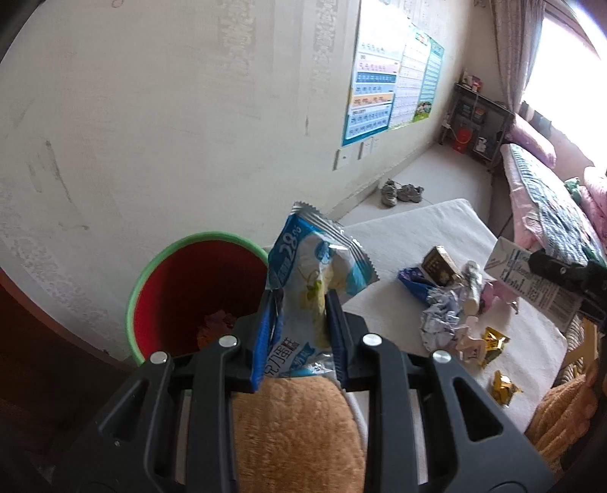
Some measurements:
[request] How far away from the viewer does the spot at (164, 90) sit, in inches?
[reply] I'd estimate 11 inches.
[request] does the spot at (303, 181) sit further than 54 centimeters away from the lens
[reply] yes
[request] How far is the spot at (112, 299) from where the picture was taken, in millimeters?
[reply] Maybe 402 millimeters.
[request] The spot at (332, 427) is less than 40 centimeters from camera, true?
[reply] yes
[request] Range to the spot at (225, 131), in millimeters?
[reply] I'd estimate 430 millimeters.
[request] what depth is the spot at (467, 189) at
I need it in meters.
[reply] Approximately 1.48 meters.
